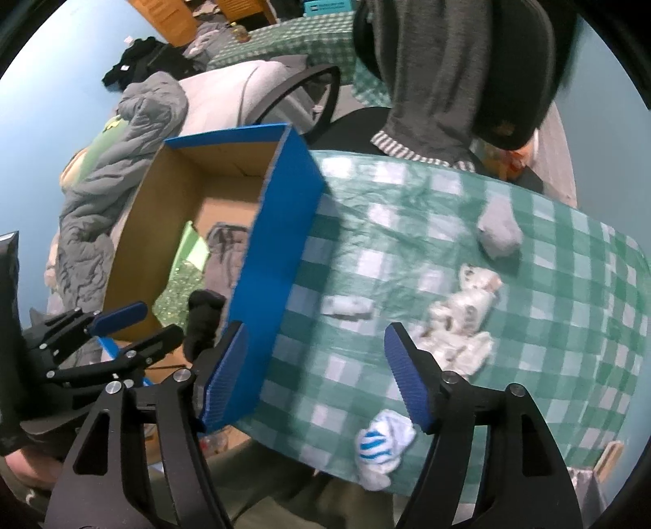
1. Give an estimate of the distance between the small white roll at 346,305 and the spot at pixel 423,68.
about 50.8 cm
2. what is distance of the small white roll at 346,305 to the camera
about 25.7 cm
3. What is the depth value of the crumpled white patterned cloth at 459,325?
about 19.4 cm
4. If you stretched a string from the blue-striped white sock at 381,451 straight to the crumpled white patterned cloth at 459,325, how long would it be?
about 13.8 cm
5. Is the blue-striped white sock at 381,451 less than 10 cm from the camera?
no
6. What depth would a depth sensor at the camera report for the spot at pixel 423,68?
about 37.2 cm
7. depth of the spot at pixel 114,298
about 27.6 cm
